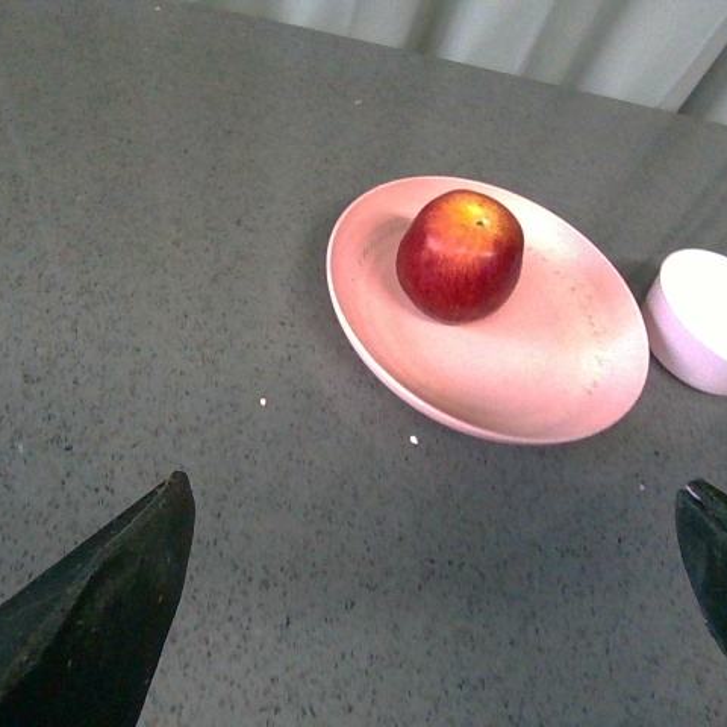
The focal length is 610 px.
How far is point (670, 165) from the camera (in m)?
0.612
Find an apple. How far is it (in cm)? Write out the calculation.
Position in the image: (461, 249)
Opposite edges: (424, 313), (498, 202)
Size in pixels = √((498 − 424)² + (313 − 202)²) = 133 px
Physical size ≈ 7.9 cm
Depth = focal length × physical size / size in pixels = 610 × 7.9 / 133 = 36.2 cm
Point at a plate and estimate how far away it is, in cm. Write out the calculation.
Position in the image: (546, 371)
Opposite edges: (334, 230), (639, 394)
Size in pixels = √((639 − 334)² + (394 − 230)²) = 346 px
Physical size ≈ 21.1 cm
Depth = focal length × physical size / size in pixels = 610 × 21.1 / 346 = 37.2 cm
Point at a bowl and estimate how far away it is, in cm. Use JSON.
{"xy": [724, 329], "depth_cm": 45.5}
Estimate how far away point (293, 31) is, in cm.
56.4
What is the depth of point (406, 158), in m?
0.491
